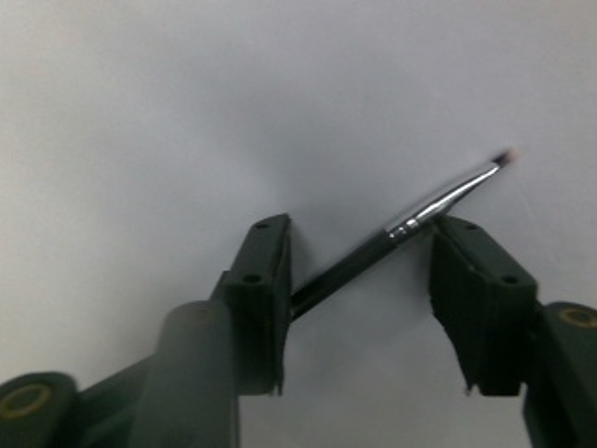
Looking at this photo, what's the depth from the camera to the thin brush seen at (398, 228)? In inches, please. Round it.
About 4in.
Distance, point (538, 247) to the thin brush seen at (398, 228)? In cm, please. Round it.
About 4cm.
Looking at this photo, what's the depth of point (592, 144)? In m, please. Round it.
About 0.09m.
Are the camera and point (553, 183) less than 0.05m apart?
Nope.
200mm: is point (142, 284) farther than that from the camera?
Nope.
